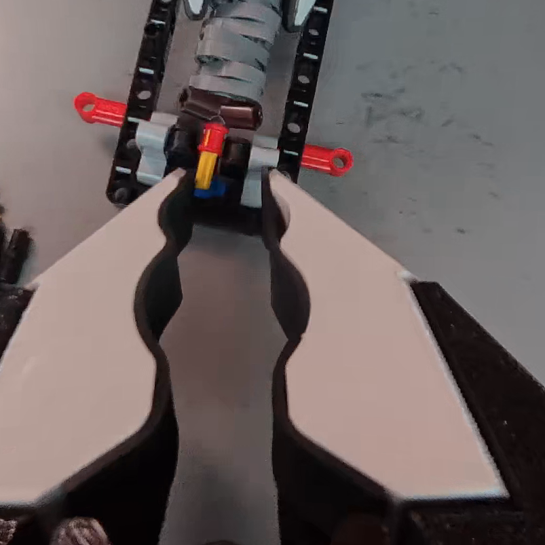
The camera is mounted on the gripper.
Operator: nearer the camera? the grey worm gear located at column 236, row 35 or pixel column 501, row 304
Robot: the grey worm gear located at column 236, row 35
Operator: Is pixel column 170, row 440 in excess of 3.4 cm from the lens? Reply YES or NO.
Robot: YES
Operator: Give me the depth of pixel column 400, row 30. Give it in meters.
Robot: 0.203 m
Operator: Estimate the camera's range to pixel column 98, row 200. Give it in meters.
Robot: 0.169 m
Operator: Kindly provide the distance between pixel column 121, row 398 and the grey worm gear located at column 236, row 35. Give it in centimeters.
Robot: 10.9 cm
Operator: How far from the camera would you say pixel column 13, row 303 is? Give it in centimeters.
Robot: 8.9 cm
